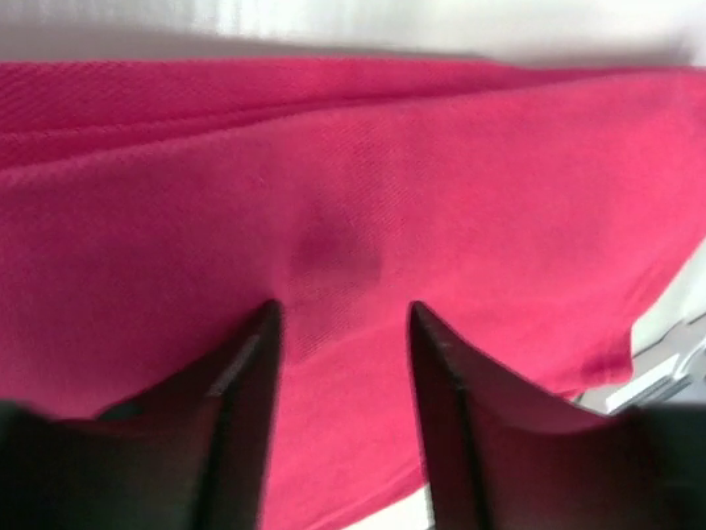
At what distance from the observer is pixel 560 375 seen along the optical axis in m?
0.32

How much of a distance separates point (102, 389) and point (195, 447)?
0.220ft

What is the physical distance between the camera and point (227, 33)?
0.404 feet

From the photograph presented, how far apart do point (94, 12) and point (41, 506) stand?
10.3 centimetres

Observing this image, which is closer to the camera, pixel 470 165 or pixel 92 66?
pixel 92 66

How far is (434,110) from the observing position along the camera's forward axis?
15.3cm

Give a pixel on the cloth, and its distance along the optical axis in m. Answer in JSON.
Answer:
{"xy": [366, 166], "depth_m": 0.145}

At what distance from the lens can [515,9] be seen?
174 mm

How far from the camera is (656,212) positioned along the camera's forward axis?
251 mm

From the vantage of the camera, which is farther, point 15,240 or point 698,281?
point 698,281

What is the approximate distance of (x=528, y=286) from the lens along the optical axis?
229 millimetres

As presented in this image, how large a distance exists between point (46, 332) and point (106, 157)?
0.123 ft

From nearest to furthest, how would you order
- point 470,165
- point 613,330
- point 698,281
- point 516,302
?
point 470,165 → point 516,302 → point 613,330 → point 698,281

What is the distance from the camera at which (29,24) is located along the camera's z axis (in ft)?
0.33

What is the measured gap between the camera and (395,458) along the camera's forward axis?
26.2 centimetres

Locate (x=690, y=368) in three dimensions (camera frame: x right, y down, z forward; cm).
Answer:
(34.7, 10.6, 52.8)

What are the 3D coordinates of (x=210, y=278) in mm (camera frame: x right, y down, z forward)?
(-34, 3, 125)

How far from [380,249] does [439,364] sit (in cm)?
7.1
